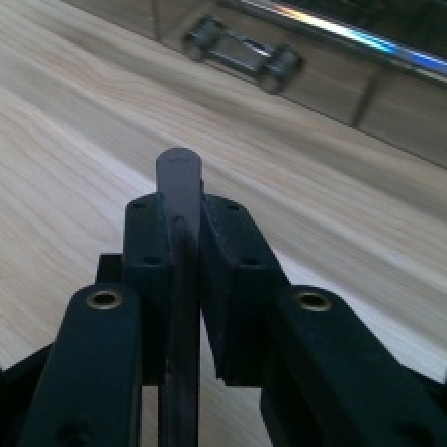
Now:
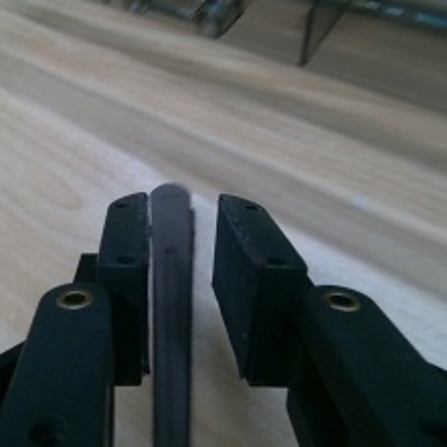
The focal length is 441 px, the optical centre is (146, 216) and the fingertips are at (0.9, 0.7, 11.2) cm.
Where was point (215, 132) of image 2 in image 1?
[253, 175]
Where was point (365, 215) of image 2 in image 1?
[401, 274]
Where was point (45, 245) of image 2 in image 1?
[83, 278]
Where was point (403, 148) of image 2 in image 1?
[437, 209]
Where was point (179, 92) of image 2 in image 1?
[217, 130]
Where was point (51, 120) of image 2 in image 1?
[89, 147]
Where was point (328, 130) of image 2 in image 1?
[365, 184]
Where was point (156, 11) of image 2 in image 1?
[217, 60]
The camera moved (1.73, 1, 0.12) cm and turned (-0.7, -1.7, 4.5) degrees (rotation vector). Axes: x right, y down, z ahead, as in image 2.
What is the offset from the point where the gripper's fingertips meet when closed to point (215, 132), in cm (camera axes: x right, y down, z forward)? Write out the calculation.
Same point in image 1: (253, 175)
Lens distortion: small
Corrected for the turn = (253, 175) rotated by (0.7, 1.7, -4.5) degrees = (263, 160)
Shift in x = 263 − 215 = 48 px
Pixels from centre = 263 − 146 = 117 px
Depth = (focal length × move right − pixels from centre × move ahead) ÷ shift = (441 × 1.73 − 117 × 0.12) ÷ 48 = (762.93 − 14.04) ÷ 48 = 748.89 ÷ 48 = 15.6 cm
Right of the camera = (x − centre x) × depth ÷ focal length = (215 − 146) × 15.6 ÷ 441 = 2.4 cm
Down from the camera = (y − centre y) × depth ÷ focal length = (132 − 216) × 15.6 ÷ 441 = -3.0 cm
From the fingertips = (right, down, depth) − fingertips = (2.4, -3.0, 15.6) − (0.9, 0.7, 11.2) = (1.5, -3.7, 4.4) cm
Is that point where the fingertips would close? no
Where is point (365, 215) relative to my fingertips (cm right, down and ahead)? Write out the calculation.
Same point in image 1: (401, 274)
Lens distortion: small
Corrected for the turn = (401, 274) rotated by (0.7, 1.7, -4.5) degrees = (422, 249)
Shift in x = 422 − 365 = 57 px
Pixels from centre = 422 − 146 = 276 px
Depth = (focal length × move right − pixels from centre × move ahead) ÷ shift = (441 × 1.73 − 276 × 0.12) ÷ 57 = (762.93 − 33.12) ÷ 57 = 729.81 ÷ 57 = 12.8 cm
Right of the camera = (x − centre x) × depth ÷ focal length = (365 − 146) × 12.8 ÷ 441 = 6.4 cm
Down from the camera = (y − centre y) × depth ÷ focal length = (215 − 216) × 12.8 ÷ 441 = 0.0 cm
From the fingertips = (right, down, depth) − fingertips = (6.4, 0.0, 12.8) − (0.9, 0.7, 11.2) = (5.5, -0.7, 1.6) cm
Is that point where the fingertips would close? no
